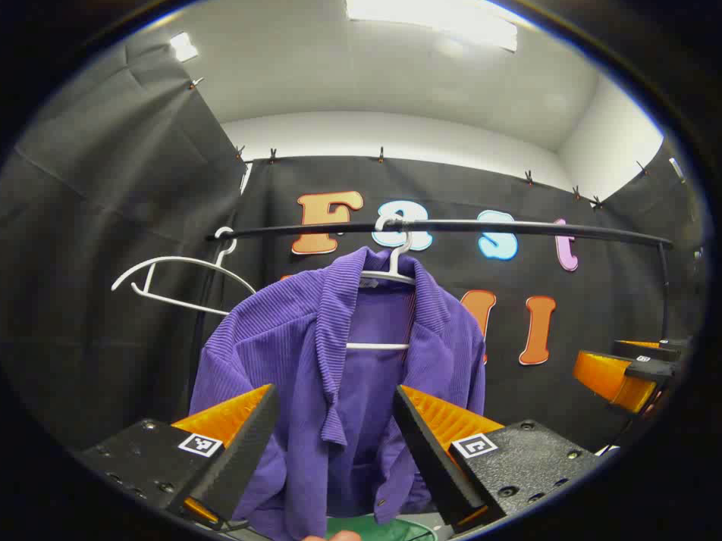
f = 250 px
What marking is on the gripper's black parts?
Each has a square black-and-white marker on it.

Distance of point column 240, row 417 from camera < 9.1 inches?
yes

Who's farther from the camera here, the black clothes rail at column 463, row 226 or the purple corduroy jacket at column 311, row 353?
the black clothes rail

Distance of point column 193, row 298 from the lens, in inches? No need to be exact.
29 inches

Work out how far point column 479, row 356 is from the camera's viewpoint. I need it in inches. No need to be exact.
14 inches

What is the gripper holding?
Nothing that can be seen.

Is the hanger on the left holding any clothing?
No, it's empty.

